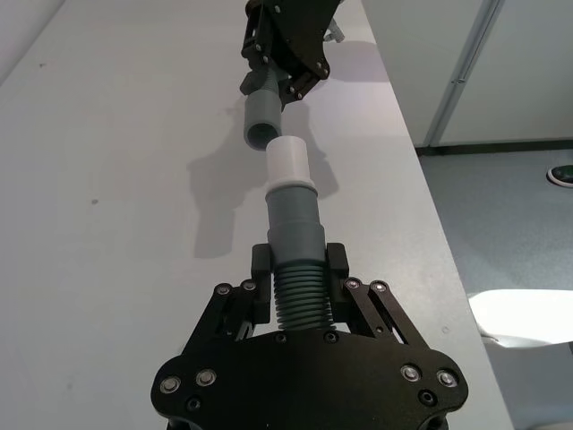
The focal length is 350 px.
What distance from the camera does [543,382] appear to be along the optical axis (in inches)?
24.79

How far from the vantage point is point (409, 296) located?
264 mm

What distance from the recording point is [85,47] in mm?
460

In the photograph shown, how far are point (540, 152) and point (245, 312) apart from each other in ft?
5.930

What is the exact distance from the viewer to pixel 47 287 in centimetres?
25.8

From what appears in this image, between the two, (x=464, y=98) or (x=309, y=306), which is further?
(x=464, y=98)

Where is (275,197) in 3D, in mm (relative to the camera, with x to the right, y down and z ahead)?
(-5, -10, 180)

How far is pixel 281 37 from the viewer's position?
0.908ft

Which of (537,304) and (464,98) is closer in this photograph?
(537,304)

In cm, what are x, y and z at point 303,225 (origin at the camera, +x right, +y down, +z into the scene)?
(0.9, 0.4, 17.1)

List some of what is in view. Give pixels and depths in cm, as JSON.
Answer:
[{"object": "grey floor", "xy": [519, 233], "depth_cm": 123.9}]

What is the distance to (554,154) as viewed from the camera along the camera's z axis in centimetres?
151.4

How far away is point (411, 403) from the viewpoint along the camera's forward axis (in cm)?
9.8

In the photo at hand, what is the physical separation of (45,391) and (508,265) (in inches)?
50.69

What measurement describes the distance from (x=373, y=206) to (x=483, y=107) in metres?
1.215

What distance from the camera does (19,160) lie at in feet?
1.086

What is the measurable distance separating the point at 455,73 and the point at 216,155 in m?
1.093
